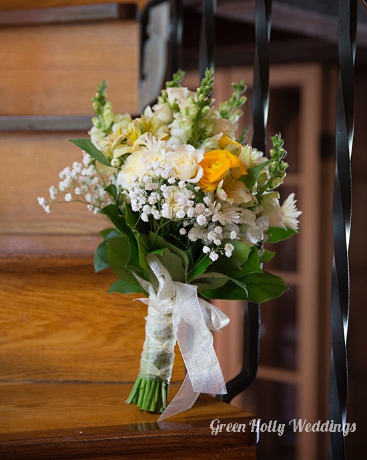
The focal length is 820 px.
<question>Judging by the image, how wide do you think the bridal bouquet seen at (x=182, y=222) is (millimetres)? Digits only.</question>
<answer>310</answer>
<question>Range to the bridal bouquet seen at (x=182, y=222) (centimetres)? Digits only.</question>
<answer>100.0</answer>
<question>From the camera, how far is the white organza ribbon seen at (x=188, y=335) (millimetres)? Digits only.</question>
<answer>1015</answer>
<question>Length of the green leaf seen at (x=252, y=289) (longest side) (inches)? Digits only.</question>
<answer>4.3</answer>
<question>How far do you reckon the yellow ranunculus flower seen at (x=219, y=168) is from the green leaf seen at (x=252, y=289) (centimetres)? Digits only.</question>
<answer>17.8</answer>
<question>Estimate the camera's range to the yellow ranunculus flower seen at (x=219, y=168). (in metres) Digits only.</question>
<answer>0.957</answer>
